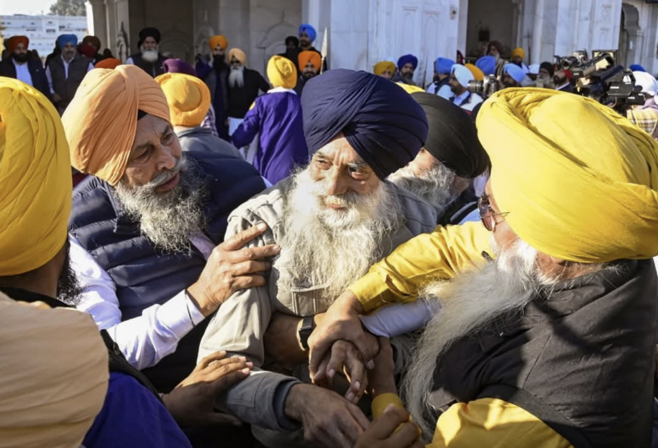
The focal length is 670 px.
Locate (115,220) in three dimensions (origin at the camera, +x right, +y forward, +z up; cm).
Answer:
(-79, 249, 1)

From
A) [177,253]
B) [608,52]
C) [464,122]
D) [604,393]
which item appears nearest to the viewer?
[604,393]

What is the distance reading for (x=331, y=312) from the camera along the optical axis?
2012 millimetres

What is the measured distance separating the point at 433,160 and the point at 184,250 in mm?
1317

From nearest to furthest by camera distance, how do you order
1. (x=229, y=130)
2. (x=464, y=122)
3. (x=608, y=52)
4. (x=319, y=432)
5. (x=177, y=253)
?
(x=319, y=432)
(x=177, y=253)
(x=464, y=122)
(x=608, y=52)
(x=229, y=130)

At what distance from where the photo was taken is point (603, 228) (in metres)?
1.47

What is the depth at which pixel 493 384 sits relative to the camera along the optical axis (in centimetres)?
154

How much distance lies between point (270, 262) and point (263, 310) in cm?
16

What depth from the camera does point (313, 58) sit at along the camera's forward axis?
906 cm

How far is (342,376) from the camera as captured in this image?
2.07m

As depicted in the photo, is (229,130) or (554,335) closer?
(554,335)

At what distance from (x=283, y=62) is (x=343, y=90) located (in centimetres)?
470

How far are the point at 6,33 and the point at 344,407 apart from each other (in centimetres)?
2335

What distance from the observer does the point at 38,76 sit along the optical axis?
1011cm

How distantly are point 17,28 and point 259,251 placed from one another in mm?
26004

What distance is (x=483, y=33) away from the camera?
882 inches

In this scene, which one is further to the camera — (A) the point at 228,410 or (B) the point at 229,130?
(B) the point at 229,130

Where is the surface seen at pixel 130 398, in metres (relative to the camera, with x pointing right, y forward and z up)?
(-0.38, 1.29, -0.33)

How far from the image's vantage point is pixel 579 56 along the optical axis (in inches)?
204

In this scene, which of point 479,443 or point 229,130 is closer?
point 479,443

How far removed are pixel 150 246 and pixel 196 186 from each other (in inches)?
11.8

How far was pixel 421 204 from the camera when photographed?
2.51m

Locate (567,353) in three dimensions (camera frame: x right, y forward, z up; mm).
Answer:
(513, 1449, -279)
